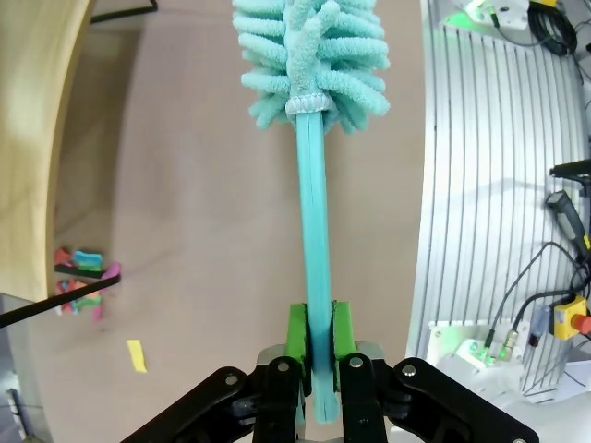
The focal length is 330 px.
Seen from the camera, the surface at 206,147 lies further off than the shelf board at 37,138 by about 16.6 cm.
Between the surface at 219,29 and the handle at 314,240, the object deeper in the scene is the surface at 219,29.
The range from the camera to the surface at 212,189 is 41.1 cm.
The depth of the surface at 438,162 is 56.1 cm.
From the viewpoint of this photo, the surface at 12,221 is 24.5 cm away.
The camera is separated from the surface at 29,350 by 40.7 cm.
